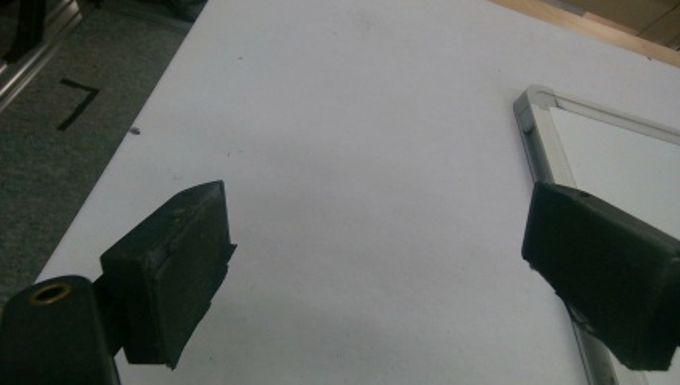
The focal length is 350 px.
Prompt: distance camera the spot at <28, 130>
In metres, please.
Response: 0.842 m

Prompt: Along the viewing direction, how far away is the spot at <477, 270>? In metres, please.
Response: 0.163 m

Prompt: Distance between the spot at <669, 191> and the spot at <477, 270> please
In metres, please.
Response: 0.175 m

